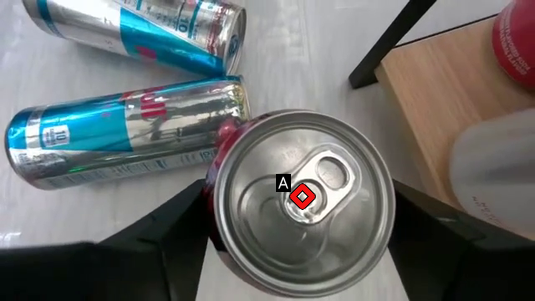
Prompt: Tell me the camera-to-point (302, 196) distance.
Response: ~3.0 in

